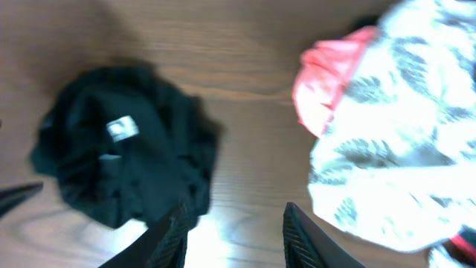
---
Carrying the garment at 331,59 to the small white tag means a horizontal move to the left in the frame.
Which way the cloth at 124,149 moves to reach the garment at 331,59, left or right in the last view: right.
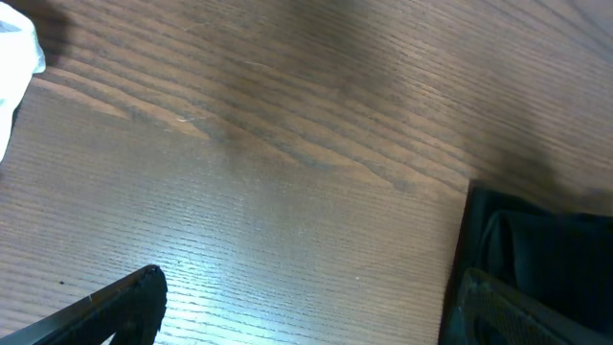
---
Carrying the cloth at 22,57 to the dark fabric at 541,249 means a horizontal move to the right in the frame.
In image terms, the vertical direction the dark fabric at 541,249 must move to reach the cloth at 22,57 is up.
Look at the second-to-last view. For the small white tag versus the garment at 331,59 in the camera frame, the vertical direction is down.
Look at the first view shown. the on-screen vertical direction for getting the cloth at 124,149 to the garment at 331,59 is up
